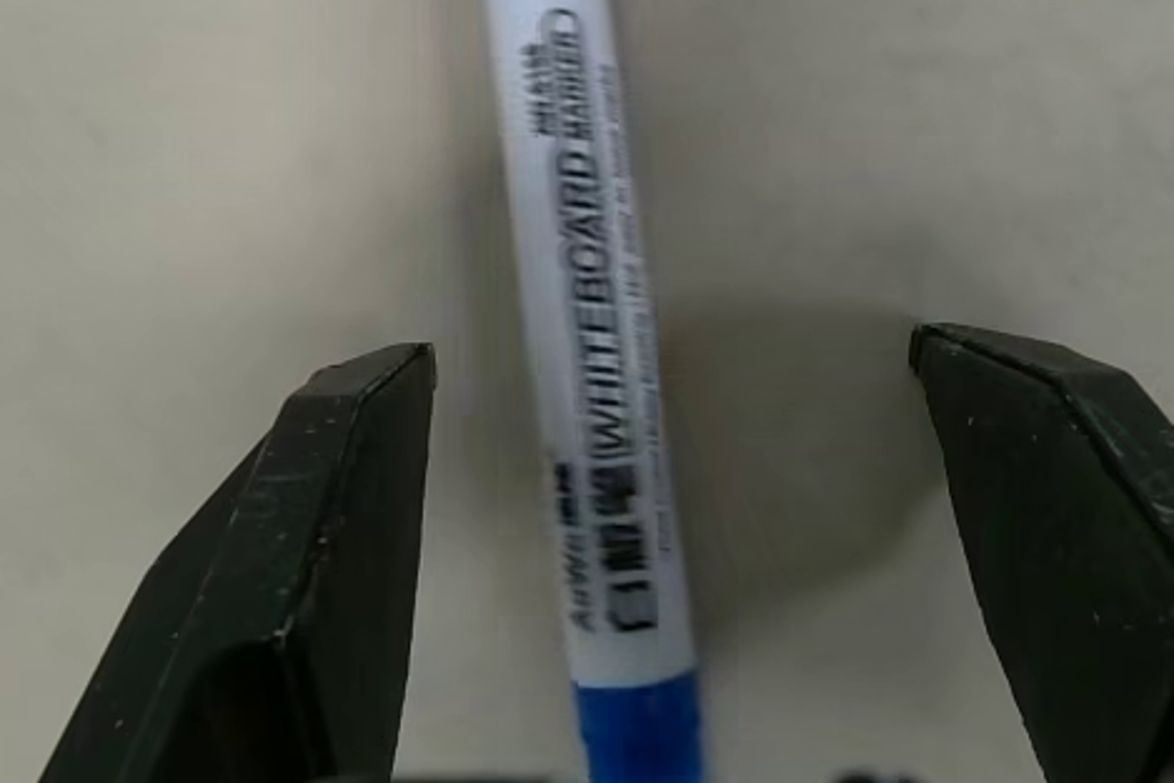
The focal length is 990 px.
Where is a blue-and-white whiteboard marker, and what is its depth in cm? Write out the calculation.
Position in the image: (574, 283)
Opposite edges: (524, 335), (653, 318)
Size in the image = √((653 - 524)² + (335 - 318)²) = 130 px
Actual size ≈ 1.4 cm
Depth = focal length × actual size / size in the image = 990 × 1.4 / 130 = 10.7 cm
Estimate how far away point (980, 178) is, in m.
0.108
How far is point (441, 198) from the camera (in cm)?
11.5
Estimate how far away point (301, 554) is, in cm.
6.5
